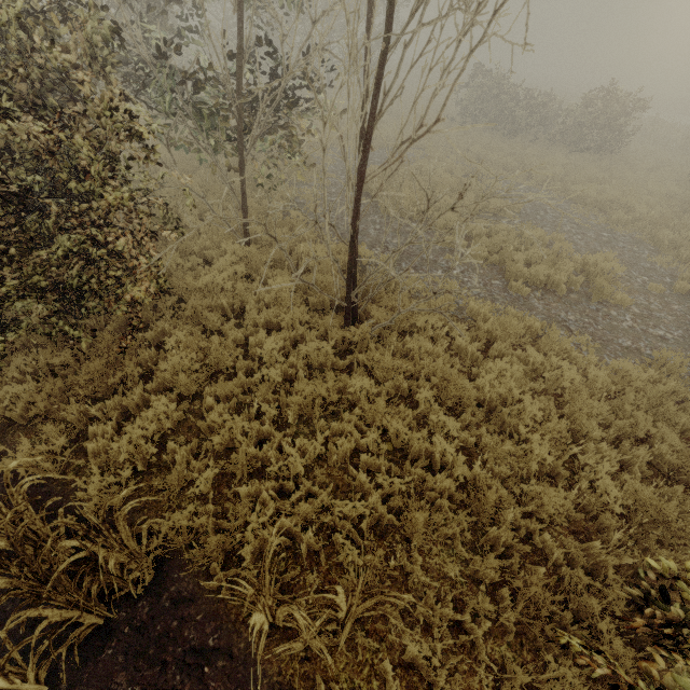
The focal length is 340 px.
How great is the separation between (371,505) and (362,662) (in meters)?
1.42

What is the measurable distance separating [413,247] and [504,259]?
2.51 meters

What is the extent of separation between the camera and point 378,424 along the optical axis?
4910mm

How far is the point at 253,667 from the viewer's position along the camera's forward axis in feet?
10.8

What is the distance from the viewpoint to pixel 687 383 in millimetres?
6812

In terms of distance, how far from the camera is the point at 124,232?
480 cm

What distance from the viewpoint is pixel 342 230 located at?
10383 mm

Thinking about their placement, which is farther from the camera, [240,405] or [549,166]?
[549,166]

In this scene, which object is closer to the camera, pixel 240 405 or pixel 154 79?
pixel 240 405

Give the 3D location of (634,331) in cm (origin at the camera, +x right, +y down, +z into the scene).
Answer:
(671, -31, 800)

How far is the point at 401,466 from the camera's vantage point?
194 inches

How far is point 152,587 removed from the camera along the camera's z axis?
3.65 m

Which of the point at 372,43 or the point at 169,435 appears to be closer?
the point at 169,435

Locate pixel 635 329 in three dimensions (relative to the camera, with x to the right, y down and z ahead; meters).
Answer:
(6.79, -0.37, 8.06)

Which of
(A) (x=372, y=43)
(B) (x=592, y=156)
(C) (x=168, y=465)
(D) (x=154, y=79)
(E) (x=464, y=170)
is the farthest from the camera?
(A) (x=372, y=43)

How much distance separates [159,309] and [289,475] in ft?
14.4

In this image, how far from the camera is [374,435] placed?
15.8 ft

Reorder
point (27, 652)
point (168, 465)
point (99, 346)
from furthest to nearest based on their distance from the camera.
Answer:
point (99, 346) → point (168, 465) → point (27, 652)

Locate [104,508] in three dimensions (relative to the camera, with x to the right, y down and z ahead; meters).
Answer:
(-2.00, 1.36, 2.87)

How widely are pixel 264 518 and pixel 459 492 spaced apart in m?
2.63

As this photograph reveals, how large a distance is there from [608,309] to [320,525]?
8.67 m
